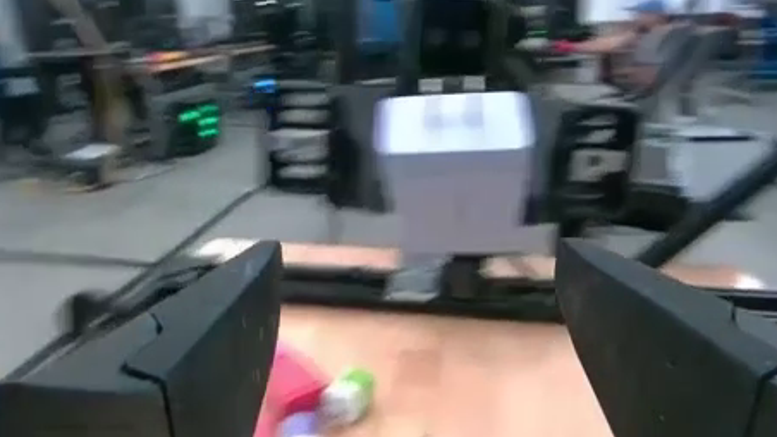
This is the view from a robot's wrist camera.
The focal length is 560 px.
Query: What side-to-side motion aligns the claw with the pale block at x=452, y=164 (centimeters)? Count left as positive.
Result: -1.7
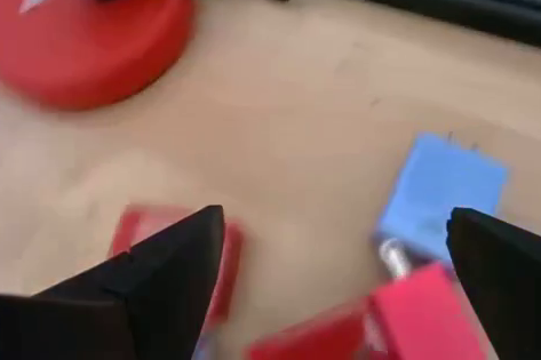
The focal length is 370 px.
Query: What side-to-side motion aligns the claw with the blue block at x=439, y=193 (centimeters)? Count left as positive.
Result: -5.3
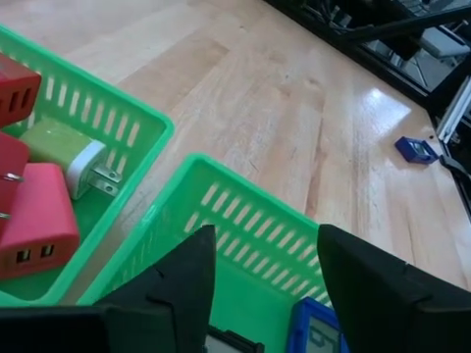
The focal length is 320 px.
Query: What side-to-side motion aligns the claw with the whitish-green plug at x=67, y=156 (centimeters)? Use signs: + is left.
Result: +9.5
